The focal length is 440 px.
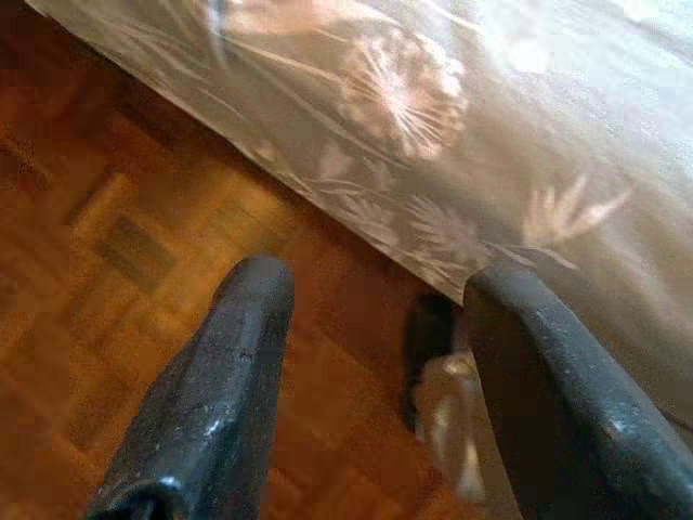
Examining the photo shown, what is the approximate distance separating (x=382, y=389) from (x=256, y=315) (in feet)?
1.982

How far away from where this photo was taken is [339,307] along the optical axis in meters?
0.654

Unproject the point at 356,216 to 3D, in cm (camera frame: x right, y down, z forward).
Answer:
(0.9, -3.9, 39.2)

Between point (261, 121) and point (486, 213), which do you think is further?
point (261, 121)

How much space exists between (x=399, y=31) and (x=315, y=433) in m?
0.574

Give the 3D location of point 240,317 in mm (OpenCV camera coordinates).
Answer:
(-17, 10, 71)

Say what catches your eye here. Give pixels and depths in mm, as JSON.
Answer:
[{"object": "wooden floor", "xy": [99, 248], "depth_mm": 697}]

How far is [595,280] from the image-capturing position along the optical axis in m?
0.241

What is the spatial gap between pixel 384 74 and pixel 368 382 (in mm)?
499

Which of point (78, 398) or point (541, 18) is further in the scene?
point (78, 398)

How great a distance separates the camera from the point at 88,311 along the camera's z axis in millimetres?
685

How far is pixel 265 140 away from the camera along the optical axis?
355mm

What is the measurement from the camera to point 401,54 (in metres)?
0.236

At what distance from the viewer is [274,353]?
0.077 m

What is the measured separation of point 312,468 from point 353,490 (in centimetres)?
6.9

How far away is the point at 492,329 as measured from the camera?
0.295 ft

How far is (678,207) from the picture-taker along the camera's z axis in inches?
8.33

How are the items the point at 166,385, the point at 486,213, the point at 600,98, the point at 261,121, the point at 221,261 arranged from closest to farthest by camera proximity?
the point at 166,385 < the point at 600,98 < the point at 486,213 < the point at 261,121 < the point at 221,261
